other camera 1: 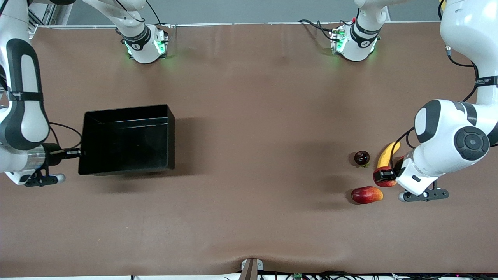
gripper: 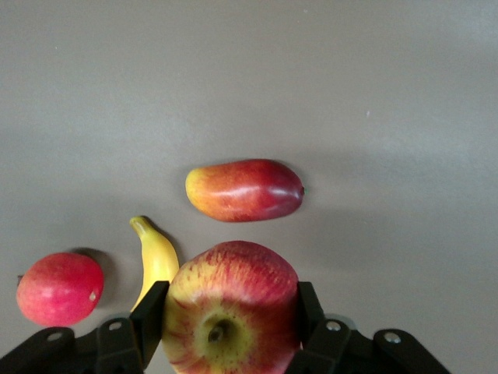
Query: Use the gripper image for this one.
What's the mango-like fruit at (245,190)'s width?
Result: Probably around 2.4 in.
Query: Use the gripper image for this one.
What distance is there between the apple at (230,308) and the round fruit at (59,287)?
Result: Looks like 9.9 in.
